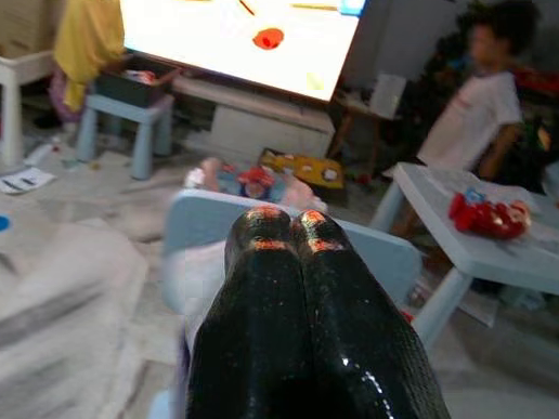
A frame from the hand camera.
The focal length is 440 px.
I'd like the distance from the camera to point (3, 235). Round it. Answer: 124 centimetres
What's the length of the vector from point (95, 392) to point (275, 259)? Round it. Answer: 103 centimetres
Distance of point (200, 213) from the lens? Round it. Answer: 56 centimetres
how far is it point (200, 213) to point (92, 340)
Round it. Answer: 67 centimetres
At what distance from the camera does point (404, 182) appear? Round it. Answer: 131 centimetres
